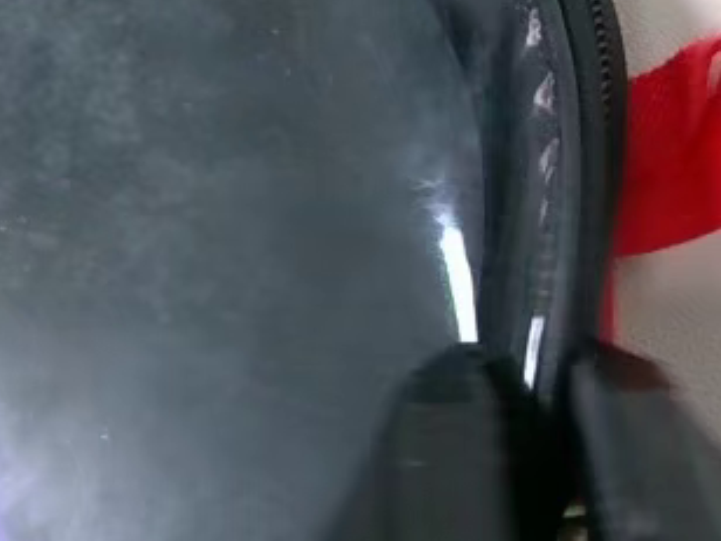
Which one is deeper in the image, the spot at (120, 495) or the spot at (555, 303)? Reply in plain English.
Looking at the spot at (555, 303) and the spot at (120, 495), the one further back is the spot at (120, 495).
